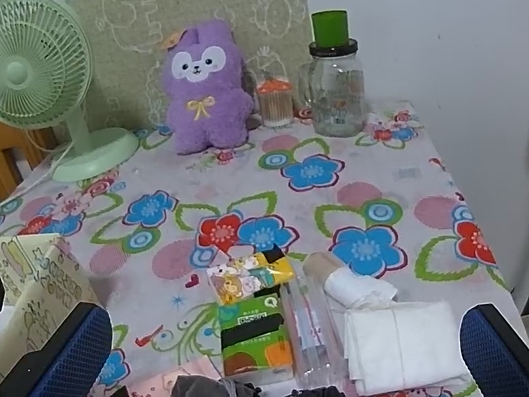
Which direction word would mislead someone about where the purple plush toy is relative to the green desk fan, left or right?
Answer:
left
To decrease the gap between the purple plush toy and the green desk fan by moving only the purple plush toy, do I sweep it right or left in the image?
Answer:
left
